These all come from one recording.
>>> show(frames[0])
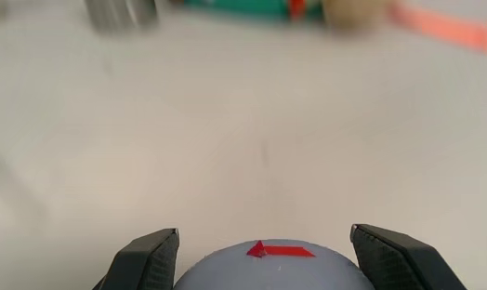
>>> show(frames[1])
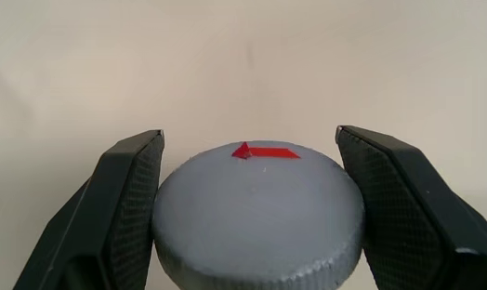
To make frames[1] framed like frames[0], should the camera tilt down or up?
up
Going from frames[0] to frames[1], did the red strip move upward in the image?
yes
